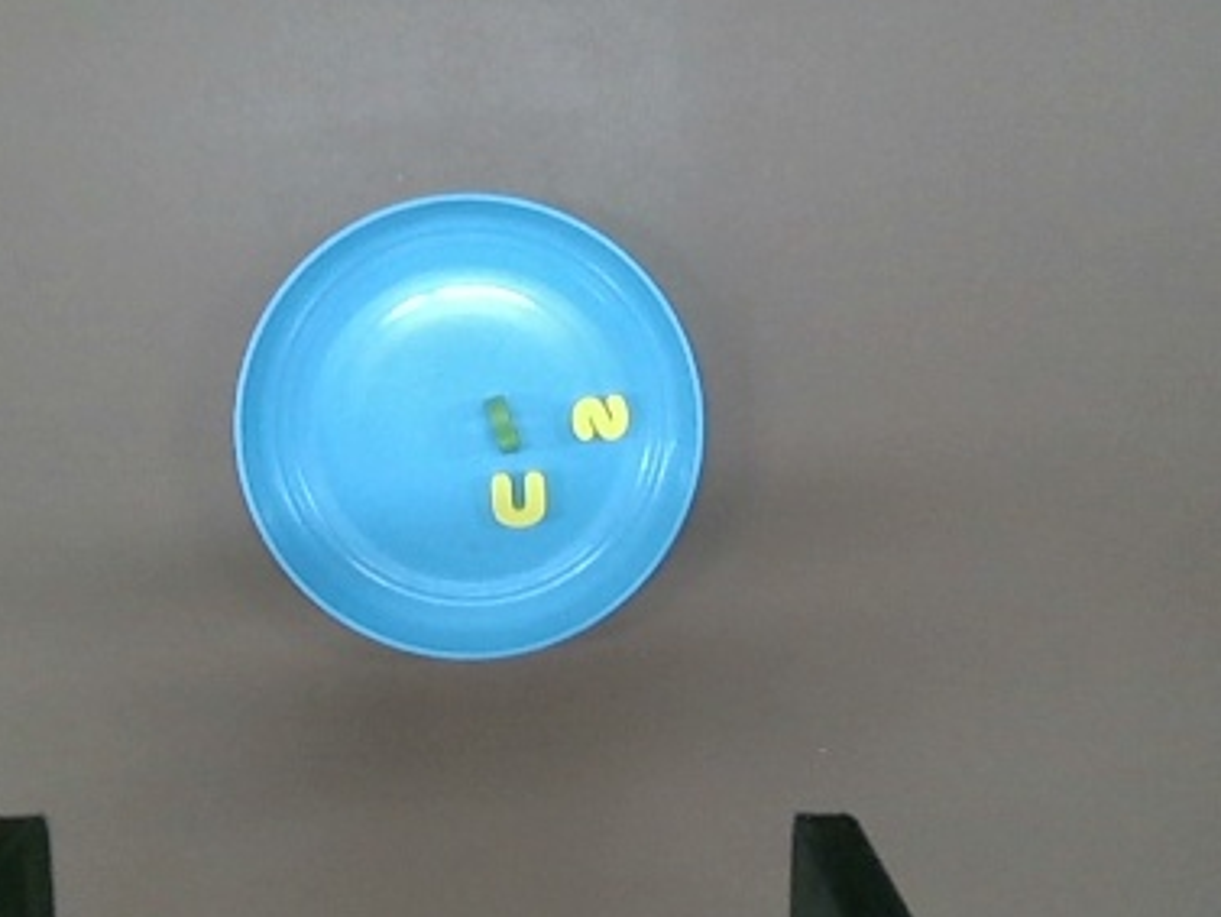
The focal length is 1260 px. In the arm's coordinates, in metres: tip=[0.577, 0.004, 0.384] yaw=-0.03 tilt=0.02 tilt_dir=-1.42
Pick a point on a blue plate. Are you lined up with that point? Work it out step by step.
Blue plate: pixel (367, 371)
Spot straight below the gripper: (480, 418)
Error right in the image ≈ -0.048 m
Error up in the image ≈ 0.022 m
Image right, in the arm's axes = (cos(yaw), sin(yaw)) = (cos(-0.03), sin(-0.03)) = (1.000, -0.030)
Image up, in the arm's axes = (-sin(yaw), cos(yaw)) = (0.030, 1.000)
Move = error right · image right + error up · image up = -0.048 · (1.000, -0.030) + 0.022 · (0.030, 1.000) = (-0.047, 0.023) m
Goal = tip + move = (0.577, 0.004) + (-0.047, 0.023) = (0.530, 0.027) m
Distance to move = √((-0.047)² + 0.023²) = 0.052 m
Lined up (within 0.02 m)? 0.052 ≥ 0.02, so no
